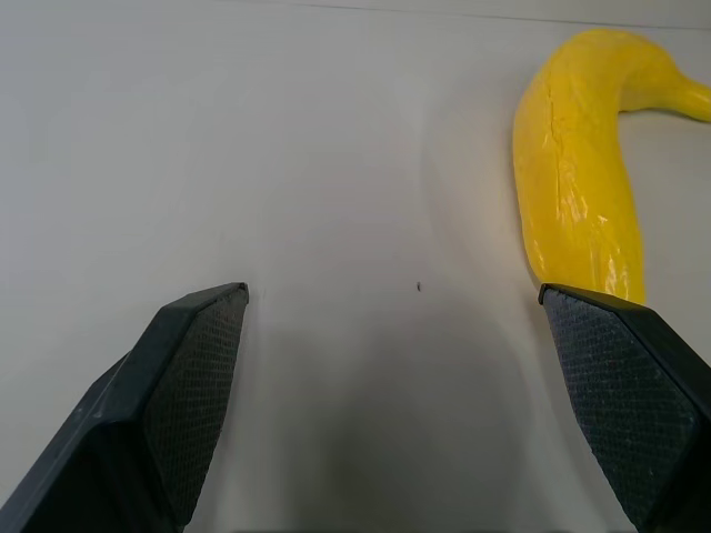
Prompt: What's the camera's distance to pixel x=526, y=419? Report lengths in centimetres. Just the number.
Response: 10.0

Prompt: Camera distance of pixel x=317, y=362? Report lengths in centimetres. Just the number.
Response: 10.3

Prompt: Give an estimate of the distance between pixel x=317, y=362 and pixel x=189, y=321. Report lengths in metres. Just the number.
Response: 0.039

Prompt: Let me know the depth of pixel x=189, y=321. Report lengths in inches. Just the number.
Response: 2.8

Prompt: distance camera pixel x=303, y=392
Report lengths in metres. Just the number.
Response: 0.099

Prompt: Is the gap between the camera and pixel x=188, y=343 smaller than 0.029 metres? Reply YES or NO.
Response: NO

